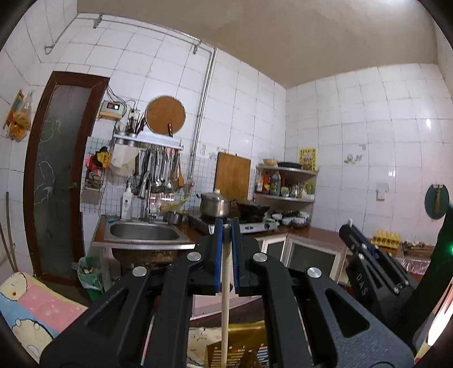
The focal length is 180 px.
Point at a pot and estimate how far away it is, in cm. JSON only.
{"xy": [215, 206], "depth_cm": 127.2}
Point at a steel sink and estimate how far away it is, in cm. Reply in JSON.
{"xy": [141, 233], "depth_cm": 97.1}
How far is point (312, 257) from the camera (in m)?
1.255
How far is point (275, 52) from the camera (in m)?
1.596
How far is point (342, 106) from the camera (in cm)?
164.7
